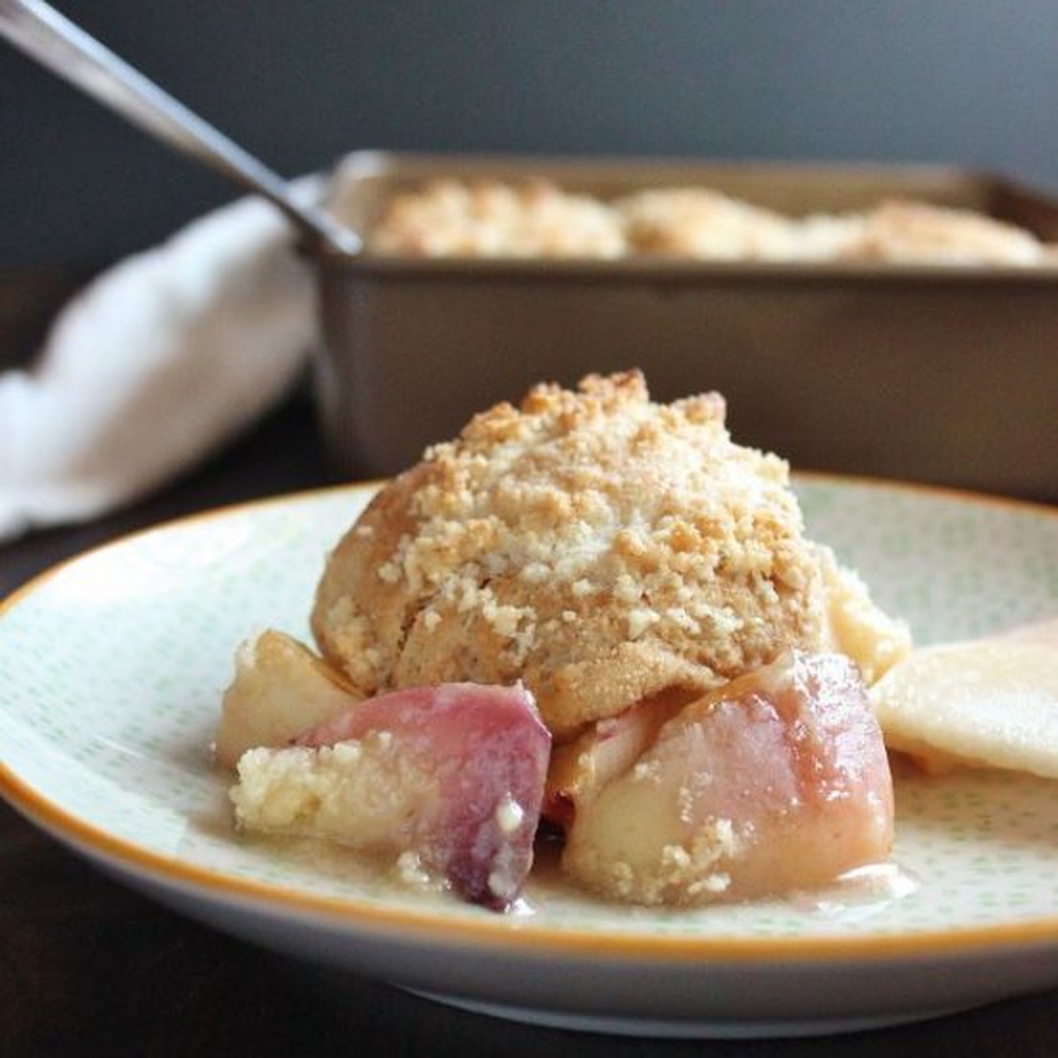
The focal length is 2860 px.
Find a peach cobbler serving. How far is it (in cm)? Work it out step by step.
Location: (581, 666)
Edge pixels: (235, 678), (905, 654)
Apparent size = sqrt((905 - 235)^2 + (678 - 654)^2) = 670 px
True size ≈ 8.7 cm
Distance from the camera = focal length * true size / apparent size = 2860 * 8.7 / 670 = 37.1 cm
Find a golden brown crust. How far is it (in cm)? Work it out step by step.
Location: (576, 556)
Edge pixels: (322, 587), (799, 529)
Apparent size = sqrt((799 - 322)^2 + (587 - 529)^2) = 481 px
True size ≈ 6.5 cm
Distance from the camera = focal length * true size / apparent size = 2860 * 6.5 / 481 = 38.6 cm
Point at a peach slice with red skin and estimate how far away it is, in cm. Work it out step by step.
Location: (418, 783)
Edge pixels: (241, 776), (541, 787)
Apparent size = sqrt((541 - 241)^2 + (787 - 776)^2) = 300 px
True size ≈ 3.8 cm
Distance from the camera = focal length * true size / apparent size = 2860 * 3.8 / 300 = 36.2 cm
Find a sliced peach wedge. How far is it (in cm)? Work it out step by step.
Location: (743, 795)
Edge pixels: (570, 872), (878, 730)
Apparent size = sqrt((878 - 570)^2 + (872 - 730)^2) = 339 px
True size ≈ 4.2 cm
Distance from the camera = focal length * true size / apparent size = 2860 * 4.2 / 339 = 35.4 cm
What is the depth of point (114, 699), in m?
0.403
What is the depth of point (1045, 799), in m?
0.390
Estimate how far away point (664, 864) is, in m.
0.349
